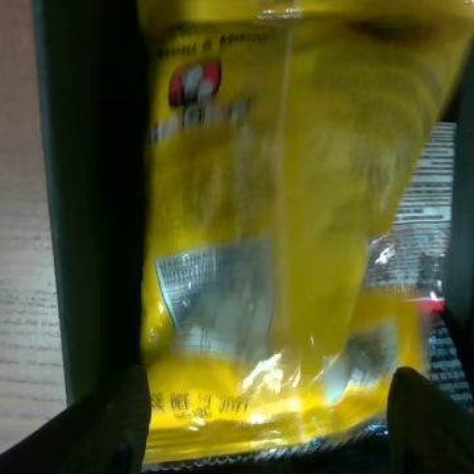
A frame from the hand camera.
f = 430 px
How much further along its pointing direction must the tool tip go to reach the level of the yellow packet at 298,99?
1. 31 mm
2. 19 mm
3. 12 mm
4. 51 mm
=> 4. 51 mm
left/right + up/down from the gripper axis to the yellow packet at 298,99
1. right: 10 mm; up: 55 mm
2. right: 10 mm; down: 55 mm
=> 1. right: 10 mm; up: 55 mm
